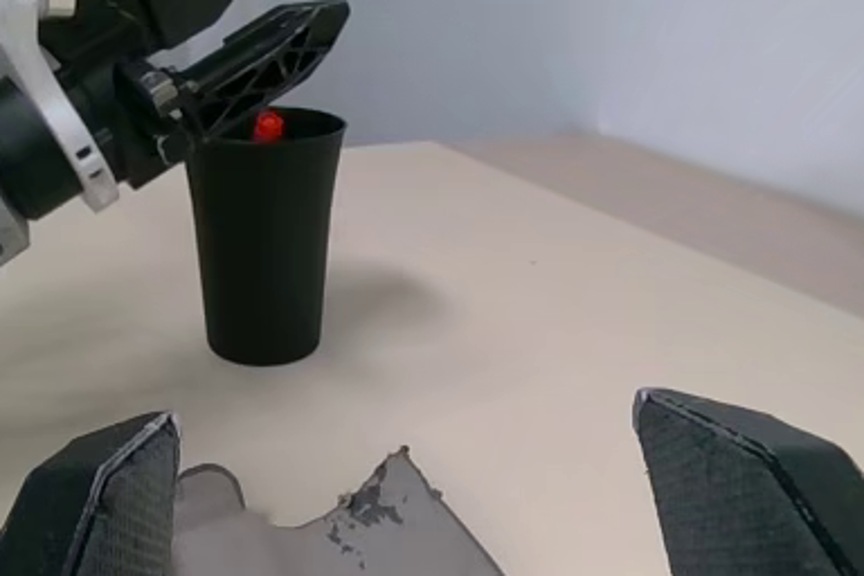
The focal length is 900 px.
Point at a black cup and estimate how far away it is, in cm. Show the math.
Pixel: (282, 264)
Edge pixels: (196, 227), (327, 243)
Size in pixels = √((327 - 196)² + (243 - 227)²) = 132 px
Physical size ≈ 6.4 cm
Depth = focal length × physical size / size in pixels = 900 × 6.4 / 132 = 43.6 cm
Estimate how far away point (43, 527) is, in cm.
7.2
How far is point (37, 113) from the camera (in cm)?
29.9
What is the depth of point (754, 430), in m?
0.082
